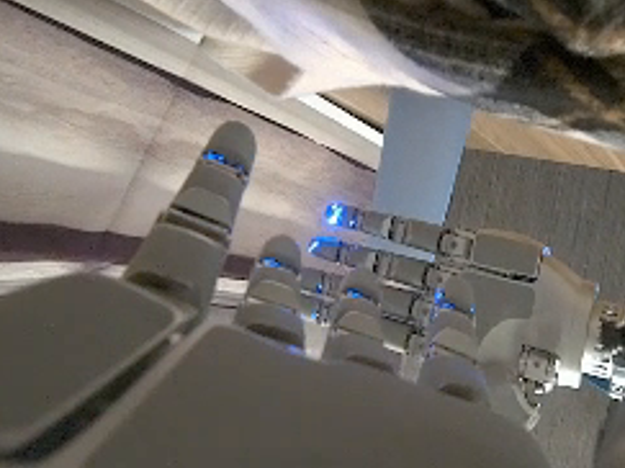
Query: Estimate, in the real 3D scene, the distance from the spot at pixel 88,140 to the spot at pixel 204,70. Tell me briefly.
Result: Around 129 millimetres.
Query: Estimate, in the real 3D scene, the distance from the spot at pixel 556,81 to the spot at pixel 435,11. Tell me briefly.
Result: Around 39 millimetres.
Query: Estimate, in the real 3D scene, the distance from the spot at pixel 405,14 to the spot at pixel 366,99. Tell me briefly.
Result: Around 573 millimetres.
Query: Is the spot at pixel 88,140 or the spot at pixel 366,99 the nearer one? Answer in a sentence.
Result: That would be the spot at pixel 88,140.
Query: Which one is closer to the lens, the spot at pixel 405,14 or the spot at pixel 204,70, in this image? Answer in a sentence.
Result: The spot at pixel 405,14 is closer to the camera.
